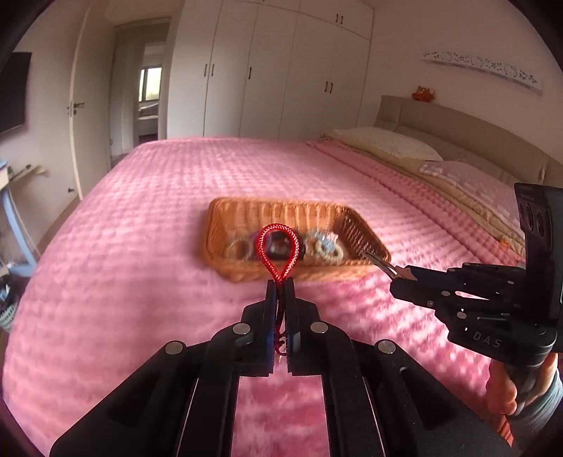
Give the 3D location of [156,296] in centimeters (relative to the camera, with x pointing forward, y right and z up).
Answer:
(25.2, -17.0, -8.7)

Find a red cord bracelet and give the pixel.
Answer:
(277, 246)

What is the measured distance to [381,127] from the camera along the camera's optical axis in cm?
165.7

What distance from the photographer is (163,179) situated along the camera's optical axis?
1.906ft

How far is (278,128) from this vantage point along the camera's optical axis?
203.0 centimetres

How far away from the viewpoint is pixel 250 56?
149.0 centimetres

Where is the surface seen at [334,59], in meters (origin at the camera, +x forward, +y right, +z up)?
(1.719, 0.565, 1.863)

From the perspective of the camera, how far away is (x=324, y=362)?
0.066m

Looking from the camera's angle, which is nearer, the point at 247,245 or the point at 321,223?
the point at 247,245

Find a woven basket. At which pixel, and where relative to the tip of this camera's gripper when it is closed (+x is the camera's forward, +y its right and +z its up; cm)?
(246, 210), offset (27.9, -6.7, 7.7)

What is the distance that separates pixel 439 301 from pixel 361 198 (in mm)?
609

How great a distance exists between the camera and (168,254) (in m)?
0.326

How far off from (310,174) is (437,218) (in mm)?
513

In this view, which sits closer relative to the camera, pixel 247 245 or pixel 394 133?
pixel 247 245

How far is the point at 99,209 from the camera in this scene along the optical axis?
39.8 centimetres

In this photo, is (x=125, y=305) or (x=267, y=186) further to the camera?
(x=267, y=186)

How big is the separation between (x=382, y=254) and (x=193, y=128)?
1982 millimetres

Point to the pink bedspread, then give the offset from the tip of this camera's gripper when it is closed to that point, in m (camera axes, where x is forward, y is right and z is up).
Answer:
(175, 183), offset (0.432, -0.305, 0.178)

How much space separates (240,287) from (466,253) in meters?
0.675

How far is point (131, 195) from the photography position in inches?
18.68

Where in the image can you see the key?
(378, 262)
